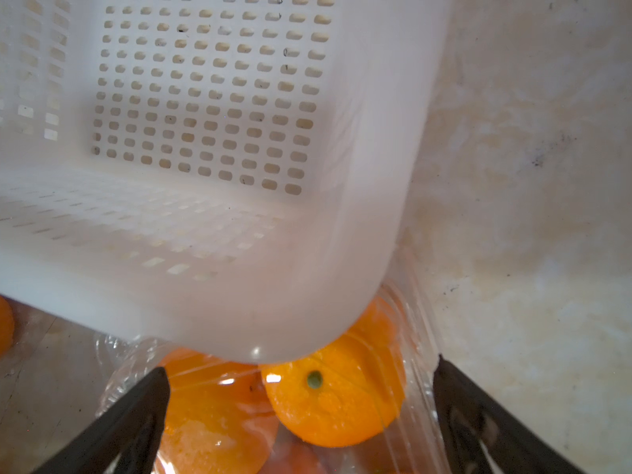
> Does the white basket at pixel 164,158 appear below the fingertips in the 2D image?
no
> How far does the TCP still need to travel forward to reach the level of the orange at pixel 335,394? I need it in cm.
1.5 cm
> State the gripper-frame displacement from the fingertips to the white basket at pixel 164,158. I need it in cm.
left 9.9 cm, up 4.6 cm and forward 13.8 cm
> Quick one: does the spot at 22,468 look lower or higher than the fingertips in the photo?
lower
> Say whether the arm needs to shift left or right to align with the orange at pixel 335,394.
right
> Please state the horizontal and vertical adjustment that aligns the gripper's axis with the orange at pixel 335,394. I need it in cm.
right 1.8 cm and down 2.6 cm
